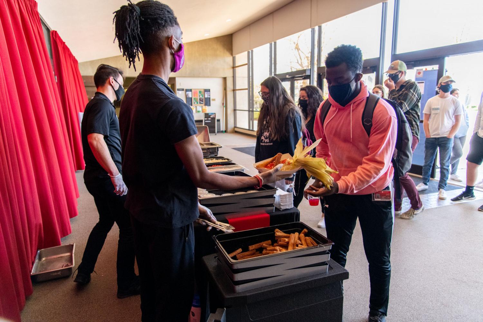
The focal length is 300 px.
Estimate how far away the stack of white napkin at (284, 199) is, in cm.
193.6
